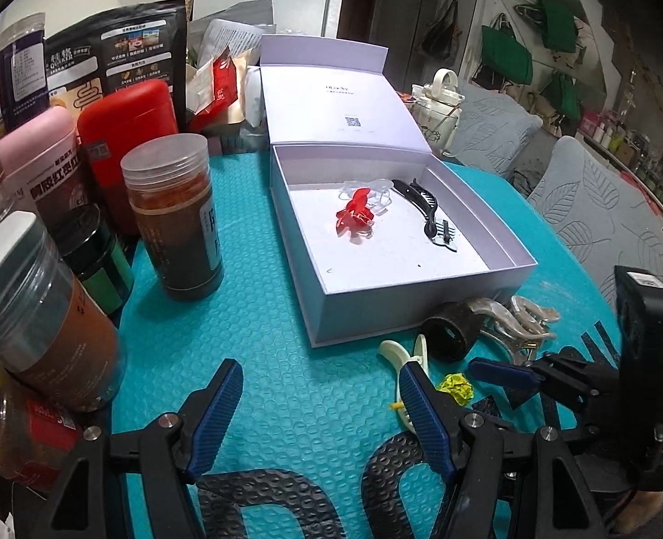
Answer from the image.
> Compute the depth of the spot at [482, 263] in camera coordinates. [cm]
~28.9 centimeters
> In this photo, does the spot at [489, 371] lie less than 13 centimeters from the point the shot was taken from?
no
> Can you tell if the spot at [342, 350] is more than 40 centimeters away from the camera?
no
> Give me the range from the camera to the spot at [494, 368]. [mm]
~173 millimeters
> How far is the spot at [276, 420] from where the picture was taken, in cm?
~15.3 centimeters
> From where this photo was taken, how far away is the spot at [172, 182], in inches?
~5.4 inches
